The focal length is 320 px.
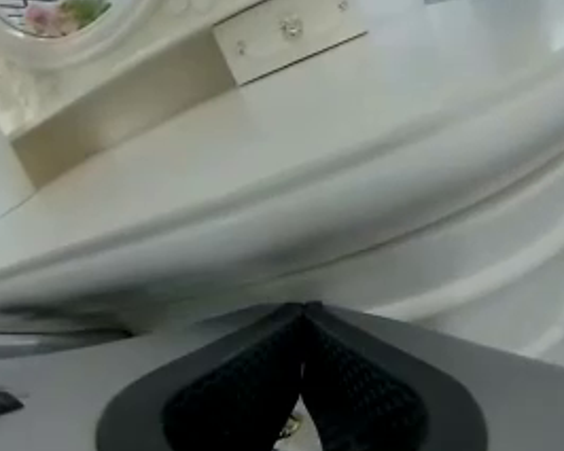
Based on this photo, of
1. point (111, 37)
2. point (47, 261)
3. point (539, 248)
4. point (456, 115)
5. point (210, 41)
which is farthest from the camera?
point (111, 37)

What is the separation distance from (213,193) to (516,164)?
86 mm

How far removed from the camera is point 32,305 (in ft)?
0.416

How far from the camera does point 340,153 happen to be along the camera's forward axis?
80mm

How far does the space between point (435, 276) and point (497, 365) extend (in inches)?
1.71

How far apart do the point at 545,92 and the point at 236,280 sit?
10.5 cm

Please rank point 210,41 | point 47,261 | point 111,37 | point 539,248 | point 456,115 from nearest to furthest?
point 456,115
point 539,248
point 47,261
point 210,41
point 111,37

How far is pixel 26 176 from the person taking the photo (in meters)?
0.374

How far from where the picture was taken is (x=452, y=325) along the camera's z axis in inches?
4.64

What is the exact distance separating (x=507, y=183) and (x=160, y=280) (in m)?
0.108

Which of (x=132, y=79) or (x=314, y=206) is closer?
(x=314, y=206)

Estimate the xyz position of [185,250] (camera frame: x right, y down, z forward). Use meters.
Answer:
(-0.028, 0.008, 0.094)

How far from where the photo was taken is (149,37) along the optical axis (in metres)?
0.402

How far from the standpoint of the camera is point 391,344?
0.090 m

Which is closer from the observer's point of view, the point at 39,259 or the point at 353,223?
the point at 353,223

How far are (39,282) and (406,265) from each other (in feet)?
0.473

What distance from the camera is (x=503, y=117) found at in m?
0.067

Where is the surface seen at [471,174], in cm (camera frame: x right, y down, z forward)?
(4.8, -1.1, 7.3)

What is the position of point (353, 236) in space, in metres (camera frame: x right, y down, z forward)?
(0.019, 0.003, 0.085)

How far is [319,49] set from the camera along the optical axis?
12.21 inches

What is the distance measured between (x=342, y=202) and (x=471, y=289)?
0.075m

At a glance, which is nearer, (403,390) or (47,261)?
(403,390)

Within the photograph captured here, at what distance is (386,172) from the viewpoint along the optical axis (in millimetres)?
75
